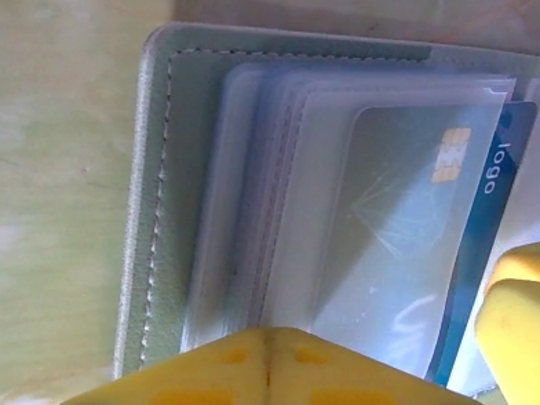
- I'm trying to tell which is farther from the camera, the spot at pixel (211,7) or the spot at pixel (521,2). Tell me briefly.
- The spot at pixel (521,2), it's more distant.
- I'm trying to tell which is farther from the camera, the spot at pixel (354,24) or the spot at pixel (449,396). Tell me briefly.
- The spot at pixel (354,24), it's more distant.
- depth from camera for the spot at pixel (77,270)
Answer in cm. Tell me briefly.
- That's 9cm.
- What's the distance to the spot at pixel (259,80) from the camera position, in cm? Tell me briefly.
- Close to 8cm.
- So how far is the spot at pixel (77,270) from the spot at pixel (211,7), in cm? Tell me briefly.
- Straight line: 5cm.
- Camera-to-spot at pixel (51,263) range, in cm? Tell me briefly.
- I'd say 8cm.
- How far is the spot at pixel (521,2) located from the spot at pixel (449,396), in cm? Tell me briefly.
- I'd say 9cm.
